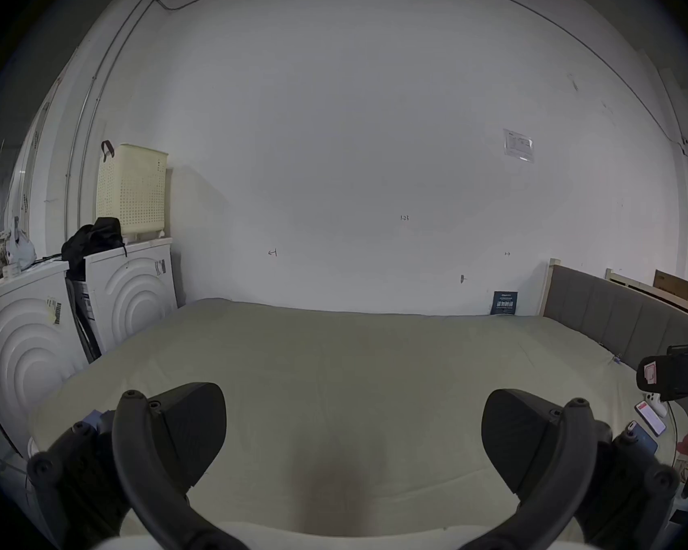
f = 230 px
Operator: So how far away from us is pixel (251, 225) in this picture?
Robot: 42.8 inches
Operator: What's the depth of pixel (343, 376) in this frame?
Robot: 23.1 inches
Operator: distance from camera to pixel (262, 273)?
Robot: 44.7 inches
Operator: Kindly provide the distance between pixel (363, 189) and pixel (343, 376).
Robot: 31.9 inches
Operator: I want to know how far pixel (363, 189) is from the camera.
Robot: 40.3 inches
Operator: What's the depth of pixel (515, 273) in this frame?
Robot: 41.5 inches
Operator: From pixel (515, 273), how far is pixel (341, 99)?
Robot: 51.4 inches
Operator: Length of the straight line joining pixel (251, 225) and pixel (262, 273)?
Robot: 9.8 inches
